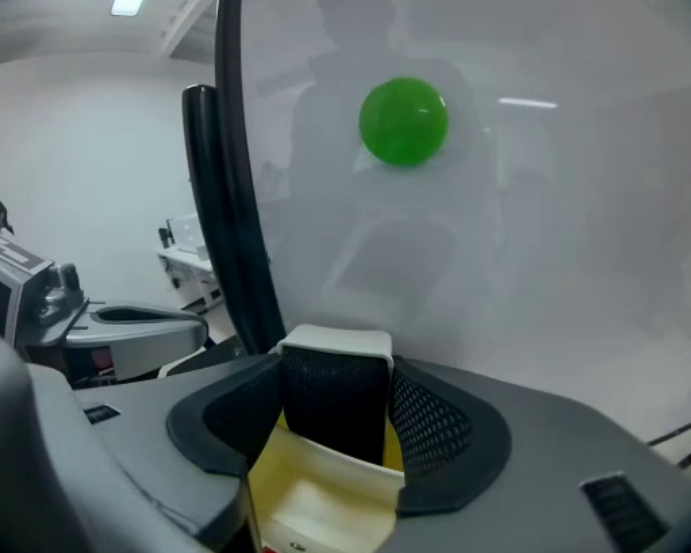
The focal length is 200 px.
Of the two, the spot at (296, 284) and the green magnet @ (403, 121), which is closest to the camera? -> green magnet @ (403, 121)
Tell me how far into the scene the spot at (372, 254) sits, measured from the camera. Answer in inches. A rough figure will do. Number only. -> 3
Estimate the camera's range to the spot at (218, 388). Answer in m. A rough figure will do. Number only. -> 0.07
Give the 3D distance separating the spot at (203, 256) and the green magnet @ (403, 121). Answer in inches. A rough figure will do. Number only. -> 55
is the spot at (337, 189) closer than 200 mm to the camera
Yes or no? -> yes
